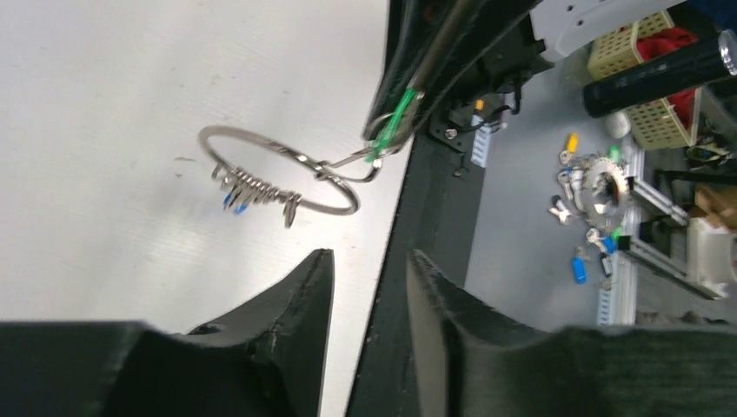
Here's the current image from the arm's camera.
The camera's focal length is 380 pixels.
What is the depth value of point <479, 46>?
Answer: 12.0 cm
How far is point <443, 109> from where the picture was taken?
Answer: 51.1 cm
Camera distance of point <611, 43>?
Answer: 70.8 cm
